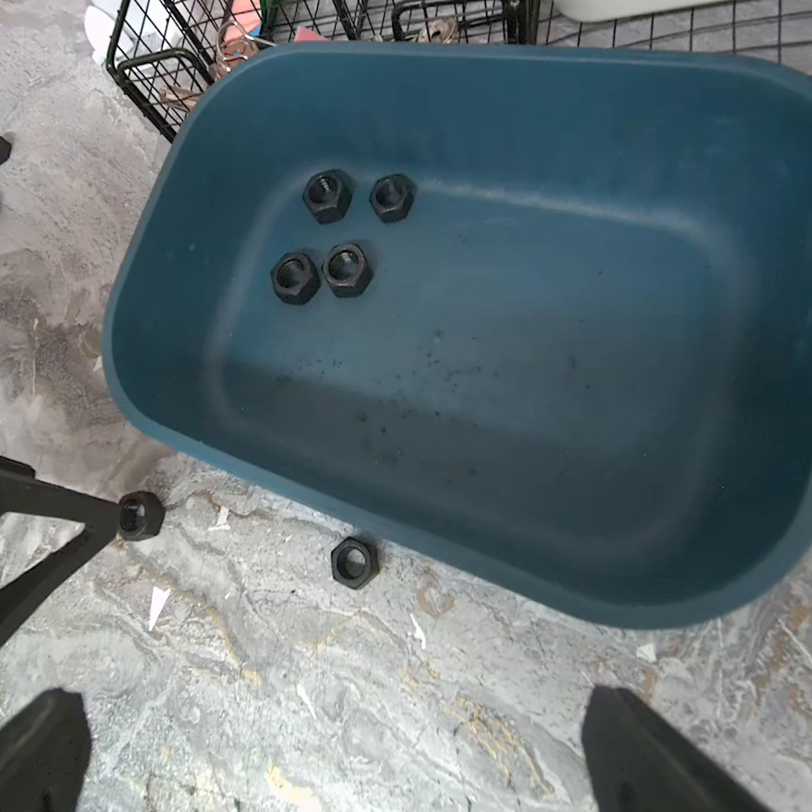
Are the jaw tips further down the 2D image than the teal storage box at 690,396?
yes
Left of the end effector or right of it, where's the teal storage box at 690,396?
right
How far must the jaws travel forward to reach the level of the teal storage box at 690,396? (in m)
0.126
